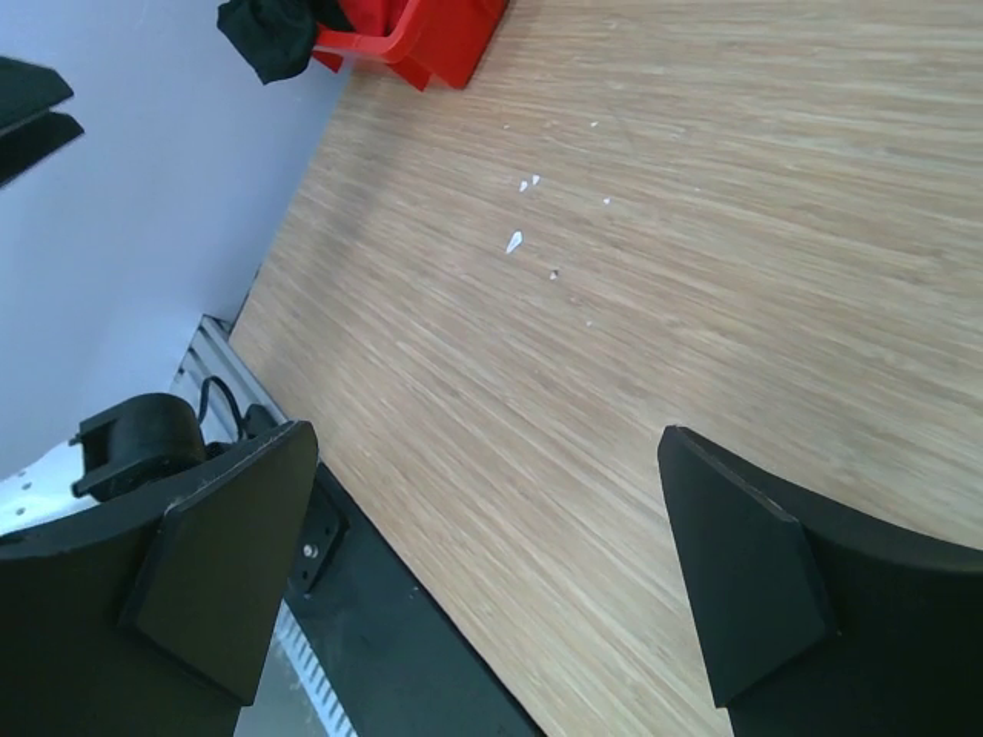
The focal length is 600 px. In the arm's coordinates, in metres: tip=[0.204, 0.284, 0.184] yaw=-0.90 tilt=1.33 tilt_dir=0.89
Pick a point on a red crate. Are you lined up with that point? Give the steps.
Red crate: at (423, 37)
Spot straight below the gripper: (742, 513)
Offset right in the picture: about -0.151 m
Offset up in the picture: about 0.341 m
Picture right, in the arm's axes = (cos(yaw), sin(yaw)) = (cos(-0.90), sin(-0.90)) = (0.622, -0.783)
Picture up, in the arm's axes = (-sin(yaw), cos(yaw)) = (0.783, 0.622)
Move = offset right * picture right + offset up * picture up = -0.151 * (0.622, -0.783) + 0.341 * (0.783, 0.622) = (0.173, 0.330) m
New position = tip + move = (0.204, 0.284) + (0.173, 0.330) = (0.377, 0.614) m
Distance to move = sqrt(0.173^2 + 0.330^2) = 0.373 m
Lined up (within 0.02 m)? 0.373 >= 0.02, so no
